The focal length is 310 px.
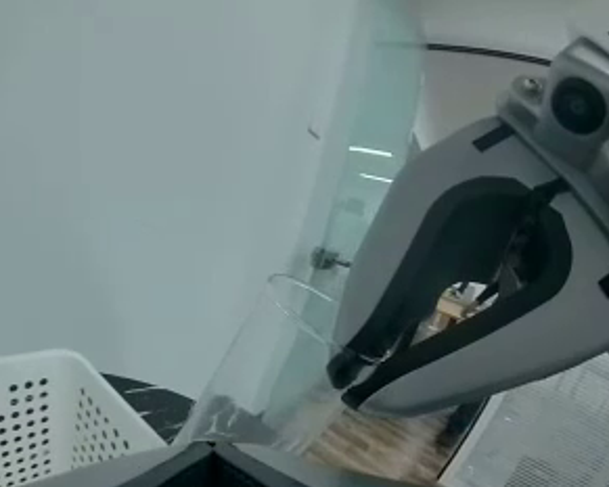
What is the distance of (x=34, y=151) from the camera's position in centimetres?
38.4

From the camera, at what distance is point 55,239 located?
445 millimetres

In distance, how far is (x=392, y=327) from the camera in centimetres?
11.1

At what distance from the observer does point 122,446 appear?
7.85 inches

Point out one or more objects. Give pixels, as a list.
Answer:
- cup [266, 356]

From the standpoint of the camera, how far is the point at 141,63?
0.515 meters

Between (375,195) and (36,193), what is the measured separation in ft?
4.783

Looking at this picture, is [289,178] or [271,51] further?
[289,178]

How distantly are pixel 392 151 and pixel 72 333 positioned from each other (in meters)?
1.633

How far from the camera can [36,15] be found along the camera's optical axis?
327mm

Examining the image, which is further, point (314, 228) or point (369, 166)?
point (369, 166)

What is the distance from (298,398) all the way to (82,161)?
1.847 feet

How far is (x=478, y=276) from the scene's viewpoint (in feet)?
0.456

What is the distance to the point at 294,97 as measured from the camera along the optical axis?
3.079ft

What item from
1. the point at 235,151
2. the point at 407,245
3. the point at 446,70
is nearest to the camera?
the point at 407,245

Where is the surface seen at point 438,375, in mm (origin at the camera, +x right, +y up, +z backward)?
(43, -39, -94)

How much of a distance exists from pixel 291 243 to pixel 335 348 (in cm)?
100.6

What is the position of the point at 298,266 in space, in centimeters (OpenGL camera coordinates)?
(-2.1, -8.4, -116.9)
